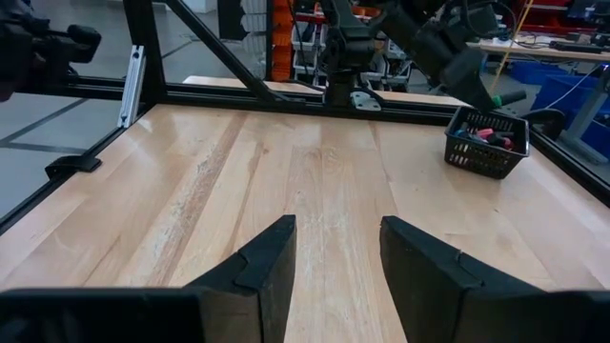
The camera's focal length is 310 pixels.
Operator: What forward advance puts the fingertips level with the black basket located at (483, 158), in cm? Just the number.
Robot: 33.1
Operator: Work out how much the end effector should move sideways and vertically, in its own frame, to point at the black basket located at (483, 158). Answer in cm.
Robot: 24.5 right, then 8.1 down
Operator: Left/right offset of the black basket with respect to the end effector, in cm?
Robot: 24.5 right
